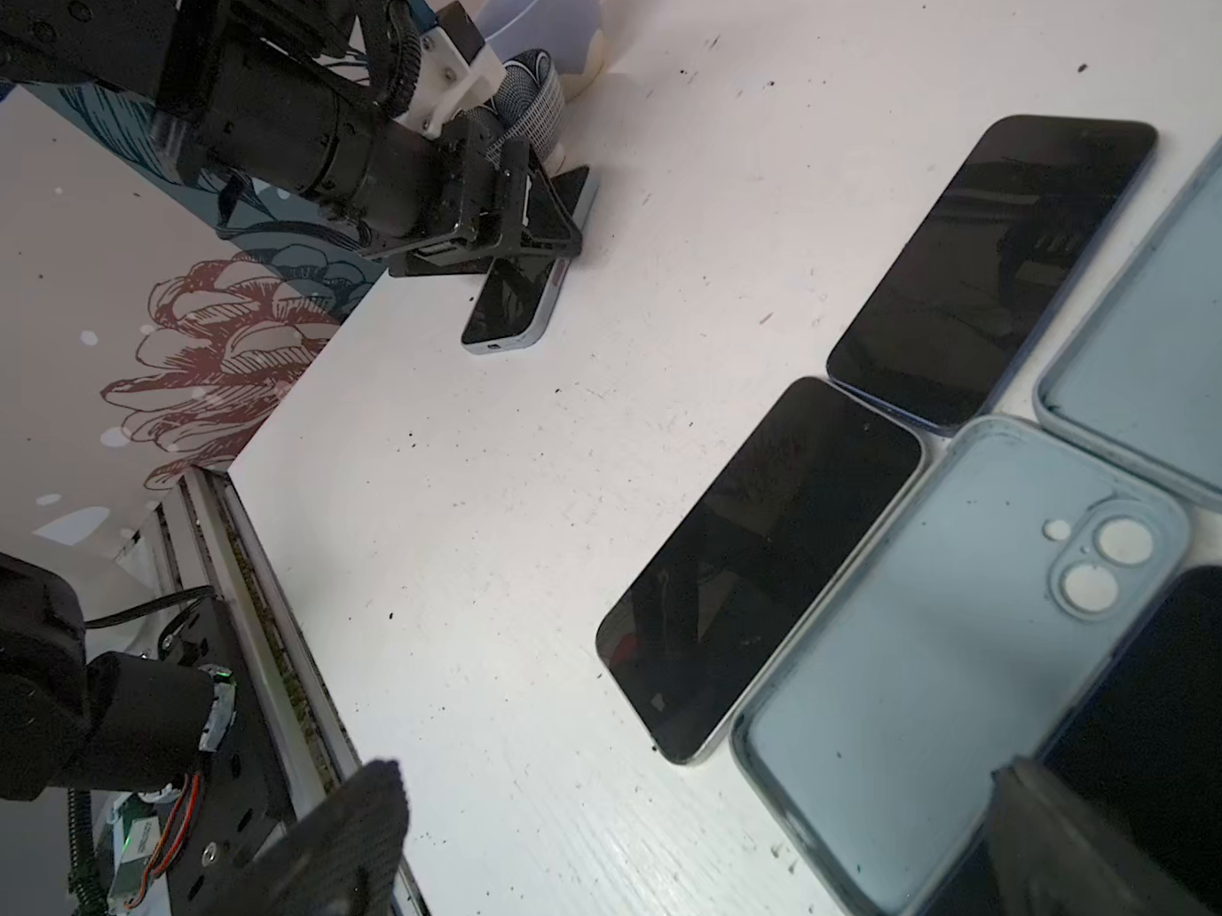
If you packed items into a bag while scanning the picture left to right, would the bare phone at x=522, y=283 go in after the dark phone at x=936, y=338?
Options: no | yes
no
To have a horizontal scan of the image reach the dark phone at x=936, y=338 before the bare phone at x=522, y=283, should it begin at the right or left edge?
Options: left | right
right
